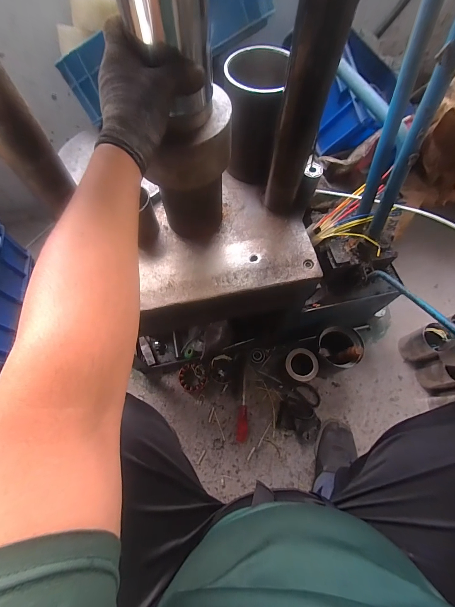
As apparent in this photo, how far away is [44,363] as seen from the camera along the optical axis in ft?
0.557

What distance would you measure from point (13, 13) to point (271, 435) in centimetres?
126.5

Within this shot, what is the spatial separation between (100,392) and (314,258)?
0.459 meters

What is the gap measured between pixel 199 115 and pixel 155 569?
0.581 m

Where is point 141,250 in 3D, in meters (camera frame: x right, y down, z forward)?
(-0.168, -0.103, 0.545)

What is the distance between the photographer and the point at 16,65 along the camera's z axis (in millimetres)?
745

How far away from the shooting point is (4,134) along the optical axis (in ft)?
1.114

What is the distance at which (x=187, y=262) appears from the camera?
21.27 inches

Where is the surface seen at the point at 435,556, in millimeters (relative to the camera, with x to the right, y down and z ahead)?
(267, 325, 367)

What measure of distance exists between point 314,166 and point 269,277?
0.233 metres

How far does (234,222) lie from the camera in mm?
576

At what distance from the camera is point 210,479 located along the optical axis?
2.560ft

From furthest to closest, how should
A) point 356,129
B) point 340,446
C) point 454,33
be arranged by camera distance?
1. point 340,446
2. point 356,129
3. point 454,33

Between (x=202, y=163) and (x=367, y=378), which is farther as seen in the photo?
(x=367, y=378)

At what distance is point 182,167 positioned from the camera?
1.228 feet

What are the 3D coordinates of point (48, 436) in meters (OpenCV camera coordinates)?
(-0.106, 0.079, 0.165)

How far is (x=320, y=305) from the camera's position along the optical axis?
0.714 metres

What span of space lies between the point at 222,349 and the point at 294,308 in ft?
0.853

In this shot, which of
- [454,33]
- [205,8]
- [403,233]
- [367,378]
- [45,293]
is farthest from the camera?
[403,233]

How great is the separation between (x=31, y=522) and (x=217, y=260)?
44.8 cm

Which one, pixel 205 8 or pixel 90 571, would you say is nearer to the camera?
pixel 90 571

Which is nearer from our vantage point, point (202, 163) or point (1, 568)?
point (1, 568)

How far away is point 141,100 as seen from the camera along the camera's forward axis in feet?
0.908
